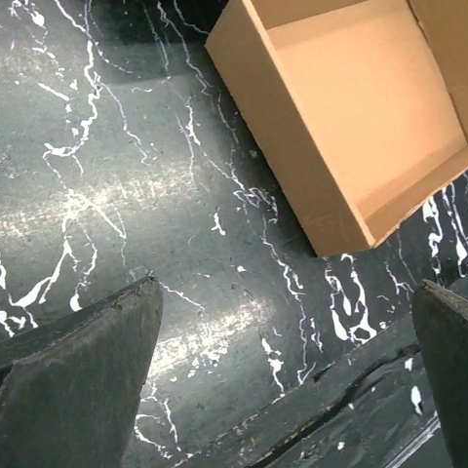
Operator: Is the box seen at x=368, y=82 inside 400 mm of the manipulator's finger tips?
Robot: yes
